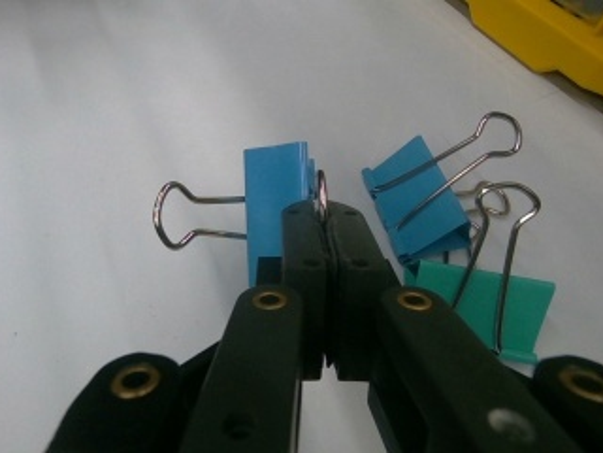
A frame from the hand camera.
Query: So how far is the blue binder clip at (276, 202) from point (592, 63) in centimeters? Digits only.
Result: 17.1
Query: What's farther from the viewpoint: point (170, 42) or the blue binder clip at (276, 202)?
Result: point (170, 42)
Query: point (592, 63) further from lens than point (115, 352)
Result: Yes.
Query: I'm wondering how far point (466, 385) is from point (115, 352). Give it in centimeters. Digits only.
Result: 11.0
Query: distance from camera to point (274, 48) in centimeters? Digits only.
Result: 21.7
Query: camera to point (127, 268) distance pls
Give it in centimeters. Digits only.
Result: 14.3
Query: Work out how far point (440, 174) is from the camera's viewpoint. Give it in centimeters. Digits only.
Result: 14.7
